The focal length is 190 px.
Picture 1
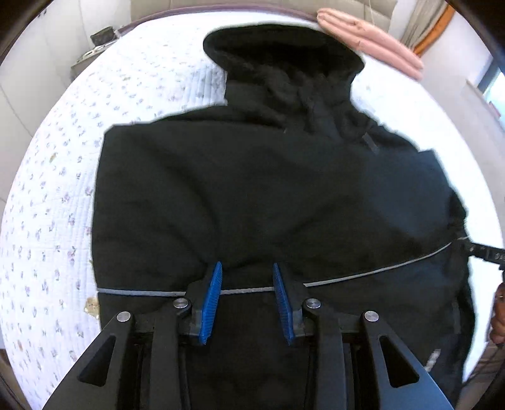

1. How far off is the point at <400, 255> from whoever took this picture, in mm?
173mm.
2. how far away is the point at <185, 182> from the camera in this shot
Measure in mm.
The depth is 150mm.
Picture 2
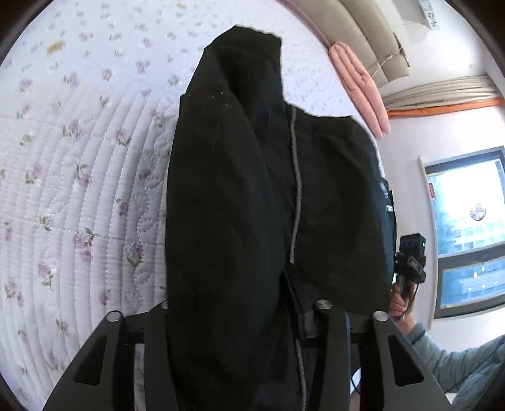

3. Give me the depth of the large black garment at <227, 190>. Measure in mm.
Depth: 77mm.
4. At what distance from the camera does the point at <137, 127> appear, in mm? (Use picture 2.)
Depth: 126mm.
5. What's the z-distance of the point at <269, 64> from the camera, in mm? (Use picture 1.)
252mm, roughly.
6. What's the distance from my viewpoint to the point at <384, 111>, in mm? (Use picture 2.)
Approximately 959mm.
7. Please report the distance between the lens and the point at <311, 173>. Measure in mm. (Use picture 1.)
About 177mm from the camera.
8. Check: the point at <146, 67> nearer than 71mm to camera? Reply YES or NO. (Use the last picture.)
NO
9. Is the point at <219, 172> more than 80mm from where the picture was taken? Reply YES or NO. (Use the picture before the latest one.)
YES
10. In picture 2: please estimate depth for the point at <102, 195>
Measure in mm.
Around 104mm.
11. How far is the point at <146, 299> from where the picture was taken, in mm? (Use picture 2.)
Estimated at 114mm.
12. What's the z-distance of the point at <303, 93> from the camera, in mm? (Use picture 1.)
It's about 223mm away.
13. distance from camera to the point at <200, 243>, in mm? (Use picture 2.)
About 71mm.
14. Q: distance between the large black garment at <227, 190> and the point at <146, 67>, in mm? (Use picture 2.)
That's roughly 172mm.
